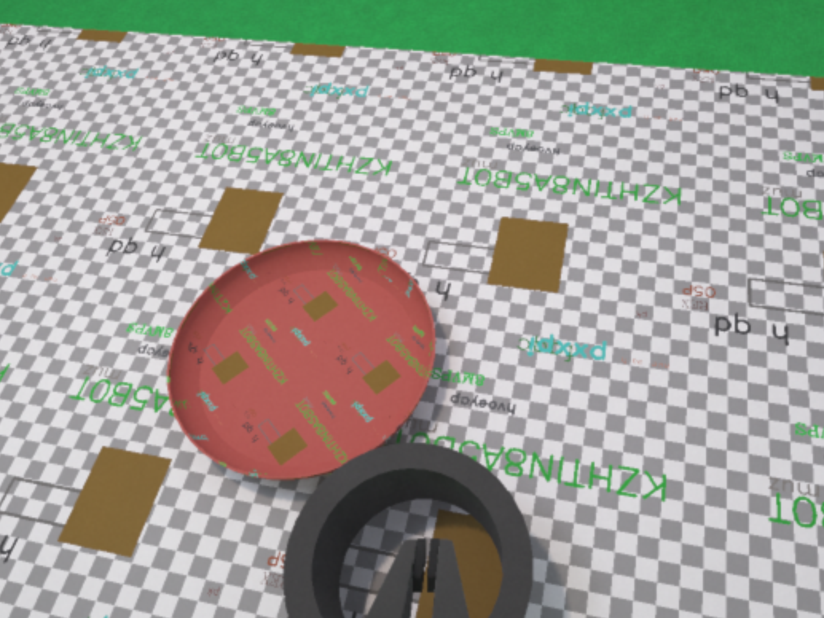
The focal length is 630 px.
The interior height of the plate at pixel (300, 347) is 1.5 cm.
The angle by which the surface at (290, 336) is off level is 0 deg.
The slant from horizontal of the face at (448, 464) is 1 deg.
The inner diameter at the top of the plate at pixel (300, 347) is 14.0 cm.
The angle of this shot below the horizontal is 57 deg.
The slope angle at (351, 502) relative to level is 89 deg.
